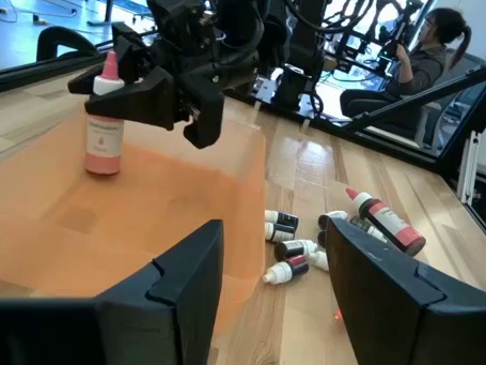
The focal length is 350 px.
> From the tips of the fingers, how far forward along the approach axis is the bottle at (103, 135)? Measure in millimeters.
226 mm
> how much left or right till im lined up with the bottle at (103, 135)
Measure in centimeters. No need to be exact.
15 cm to the left
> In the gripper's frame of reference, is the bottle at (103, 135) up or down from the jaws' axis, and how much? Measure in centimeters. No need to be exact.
2 cm down
